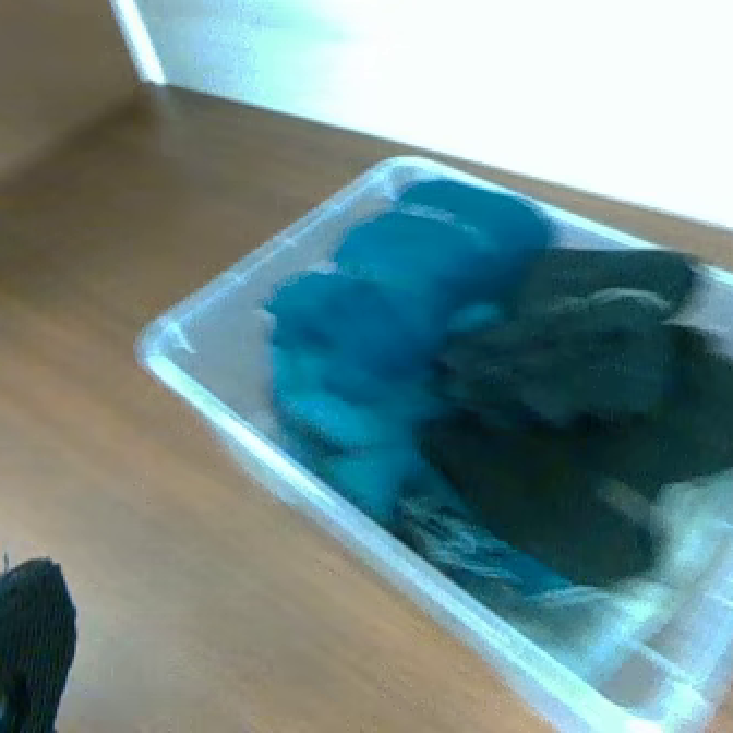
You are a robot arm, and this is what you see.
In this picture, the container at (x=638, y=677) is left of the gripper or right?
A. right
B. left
A
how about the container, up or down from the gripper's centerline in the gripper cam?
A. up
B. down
B
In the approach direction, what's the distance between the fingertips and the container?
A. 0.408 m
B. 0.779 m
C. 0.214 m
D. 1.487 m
C
